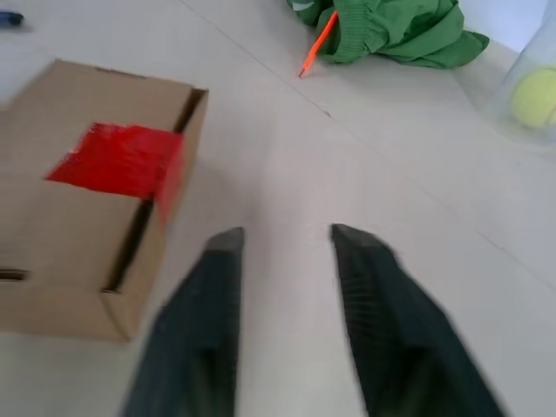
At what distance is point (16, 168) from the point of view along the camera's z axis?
163 millimetres

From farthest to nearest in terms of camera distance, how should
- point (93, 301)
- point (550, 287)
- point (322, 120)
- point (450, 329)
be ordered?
point (322, 120) → point (550, 287) → point (93, 301) → point (450, 329)

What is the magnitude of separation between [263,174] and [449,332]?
0.215 m

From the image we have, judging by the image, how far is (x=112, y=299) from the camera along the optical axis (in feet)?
0.428

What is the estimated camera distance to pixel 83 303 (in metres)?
0.136

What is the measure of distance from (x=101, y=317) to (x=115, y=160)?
0.076 meters

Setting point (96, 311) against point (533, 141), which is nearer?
point (96, 311)

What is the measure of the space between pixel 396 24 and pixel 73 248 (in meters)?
0.376

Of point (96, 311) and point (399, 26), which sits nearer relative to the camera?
point (96, 311)

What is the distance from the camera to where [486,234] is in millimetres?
268

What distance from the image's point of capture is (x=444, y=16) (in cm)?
41.0

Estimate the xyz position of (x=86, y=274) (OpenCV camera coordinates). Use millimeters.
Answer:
(-75, 26, 132)

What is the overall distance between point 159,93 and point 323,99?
0.609 feet

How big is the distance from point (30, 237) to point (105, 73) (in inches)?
5.16

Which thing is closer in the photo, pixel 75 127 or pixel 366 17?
pixel 75 127

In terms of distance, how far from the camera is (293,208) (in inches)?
9.80

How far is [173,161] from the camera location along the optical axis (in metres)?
0.181

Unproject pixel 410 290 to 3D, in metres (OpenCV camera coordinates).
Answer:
(0.025, 0.016, 0.066)

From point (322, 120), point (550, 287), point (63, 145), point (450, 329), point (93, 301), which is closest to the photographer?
point (450, 329)

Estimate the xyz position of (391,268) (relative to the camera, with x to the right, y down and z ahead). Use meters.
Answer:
(0.023, 0.012, 0.071)

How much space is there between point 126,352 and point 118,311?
40 mm

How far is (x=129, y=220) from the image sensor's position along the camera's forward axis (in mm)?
152

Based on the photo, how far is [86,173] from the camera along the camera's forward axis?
16.3cm
